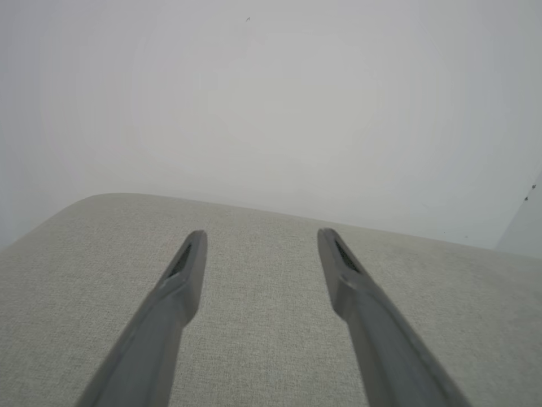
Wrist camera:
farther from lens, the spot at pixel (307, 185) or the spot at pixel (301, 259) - The spot at pixel (307, 185).
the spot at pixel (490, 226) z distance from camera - 76 centimetres.
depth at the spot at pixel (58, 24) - 52 centimetres.
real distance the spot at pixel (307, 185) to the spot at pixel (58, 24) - 61 centimetres.
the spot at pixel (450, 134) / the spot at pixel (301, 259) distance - 53 centimetres.
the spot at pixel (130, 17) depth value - 53 centimetres.
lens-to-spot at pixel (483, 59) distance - 59 centimetres.
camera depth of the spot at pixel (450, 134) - 66 centimetres.
